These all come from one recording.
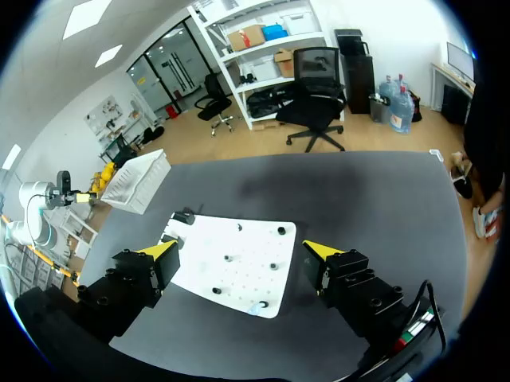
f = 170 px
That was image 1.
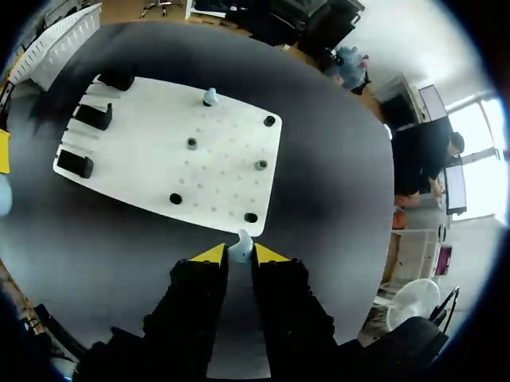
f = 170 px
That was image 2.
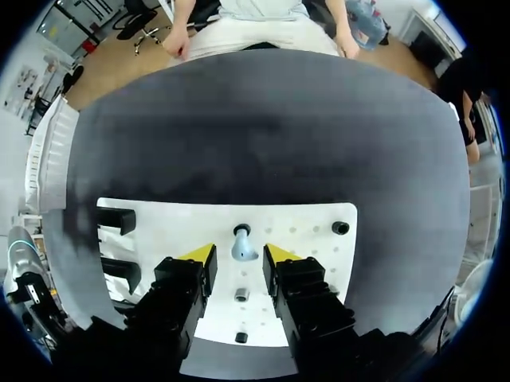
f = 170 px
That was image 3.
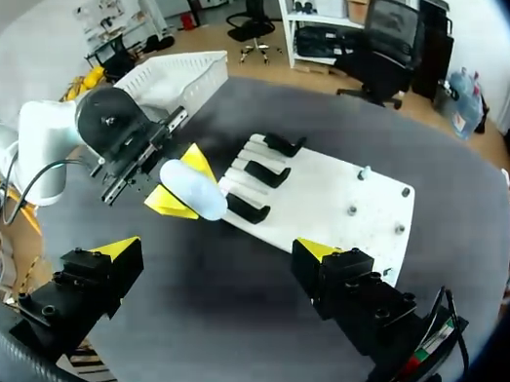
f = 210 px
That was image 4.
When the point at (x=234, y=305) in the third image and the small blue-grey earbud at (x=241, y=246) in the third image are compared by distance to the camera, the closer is the small blue-grey earbud at (x=241, y=246) in the third image.
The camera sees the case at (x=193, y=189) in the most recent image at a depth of 132 mm.
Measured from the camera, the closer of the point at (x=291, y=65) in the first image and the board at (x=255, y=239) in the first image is the board at (x=255, y=239) in the first image.
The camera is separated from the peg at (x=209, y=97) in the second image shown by 155 mm.
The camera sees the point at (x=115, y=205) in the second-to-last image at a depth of 155 mm.
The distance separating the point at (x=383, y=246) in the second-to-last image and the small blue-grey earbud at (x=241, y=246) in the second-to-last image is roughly 145 mm.
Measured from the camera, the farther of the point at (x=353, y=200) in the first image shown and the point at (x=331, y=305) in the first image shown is the point at (x=353, y=200) in the first image shown.
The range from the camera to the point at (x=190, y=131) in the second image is 176 mm.
